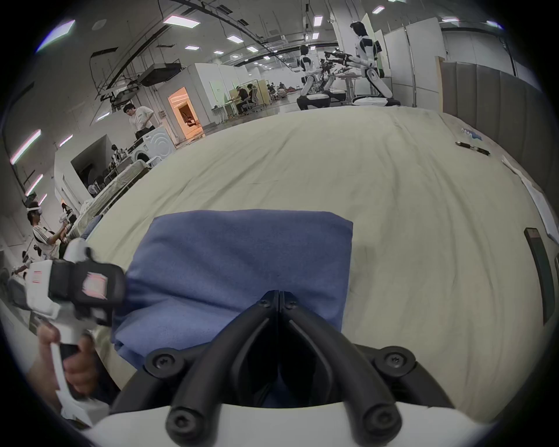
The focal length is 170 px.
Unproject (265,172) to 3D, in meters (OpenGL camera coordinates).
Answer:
(-0.024, 0.091, -0.283)

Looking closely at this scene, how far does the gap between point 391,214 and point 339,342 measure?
14.2 cm

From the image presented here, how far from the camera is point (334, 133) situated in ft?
1.189

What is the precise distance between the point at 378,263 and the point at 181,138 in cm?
865.9

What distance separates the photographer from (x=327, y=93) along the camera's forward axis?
10.969ft

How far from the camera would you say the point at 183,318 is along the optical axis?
0.349 ft

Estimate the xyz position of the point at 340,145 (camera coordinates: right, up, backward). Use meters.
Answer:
(0.126, 0.161, -0.300)

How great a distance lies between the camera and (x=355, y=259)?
130 mm

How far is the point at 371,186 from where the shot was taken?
19.0cm

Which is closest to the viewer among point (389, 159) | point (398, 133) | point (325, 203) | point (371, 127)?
point (325, 203)

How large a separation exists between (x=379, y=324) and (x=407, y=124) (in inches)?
22.58

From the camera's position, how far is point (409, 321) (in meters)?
0.082

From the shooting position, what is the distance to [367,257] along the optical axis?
0.423 ft

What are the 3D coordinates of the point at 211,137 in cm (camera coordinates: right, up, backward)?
(-40.5, 52.0, -85.5)

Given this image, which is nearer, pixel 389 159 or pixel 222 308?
pixel 222 308

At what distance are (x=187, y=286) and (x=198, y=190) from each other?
23.7cm

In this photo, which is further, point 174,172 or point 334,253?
point 174,172

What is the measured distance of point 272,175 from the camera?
266 millimetres

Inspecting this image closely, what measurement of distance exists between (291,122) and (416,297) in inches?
25.94

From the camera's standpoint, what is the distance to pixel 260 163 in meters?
0.320

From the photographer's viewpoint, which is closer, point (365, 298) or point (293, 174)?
point (365, 298)

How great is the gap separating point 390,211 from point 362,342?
0.436 ft

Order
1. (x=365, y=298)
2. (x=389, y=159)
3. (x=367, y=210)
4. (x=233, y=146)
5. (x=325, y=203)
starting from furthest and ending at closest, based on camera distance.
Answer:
(x=233, y=146) → (x=389, y=159) → (x=325, y=203) → (x=367, y=210) → (x=365, y=298)
